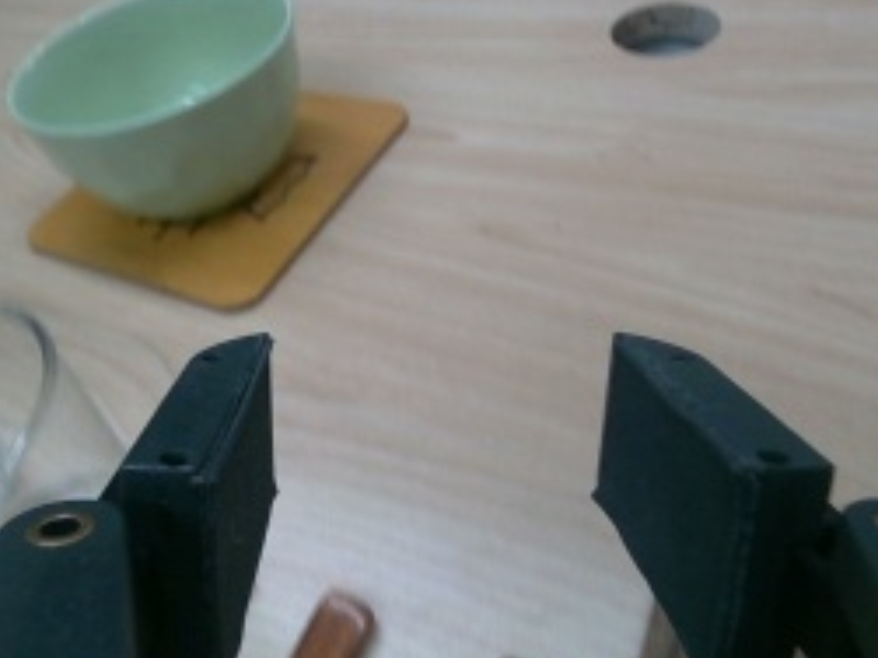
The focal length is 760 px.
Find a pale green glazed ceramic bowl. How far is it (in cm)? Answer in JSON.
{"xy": [152, 92], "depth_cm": 36.5}
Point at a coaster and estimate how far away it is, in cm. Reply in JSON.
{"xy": [215, 260], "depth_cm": 31.1}
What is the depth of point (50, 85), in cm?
33.1
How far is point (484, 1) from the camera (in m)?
0.42
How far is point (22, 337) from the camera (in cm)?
19.1
